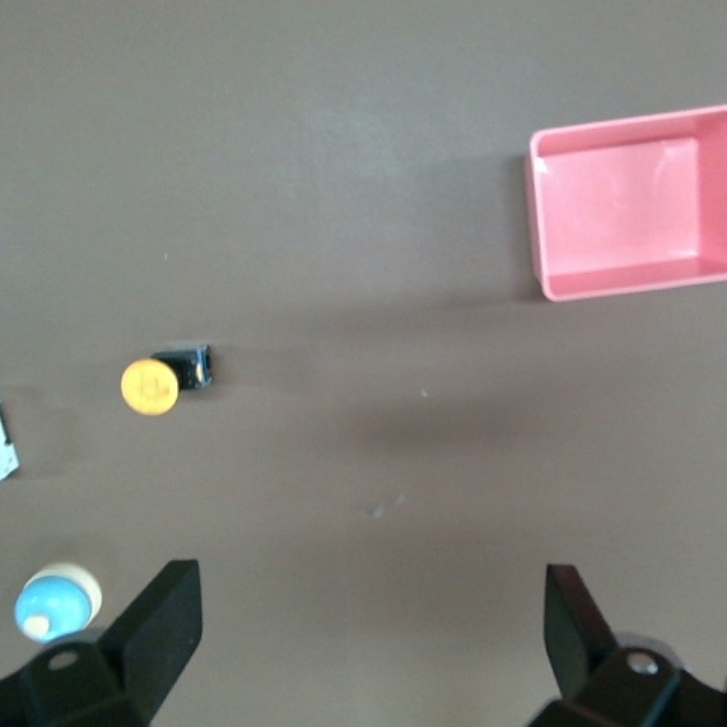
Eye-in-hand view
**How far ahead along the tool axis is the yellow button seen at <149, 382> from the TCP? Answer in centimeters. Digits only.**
23.8

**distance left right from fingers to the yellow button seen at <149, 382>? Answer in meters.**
0.169 left

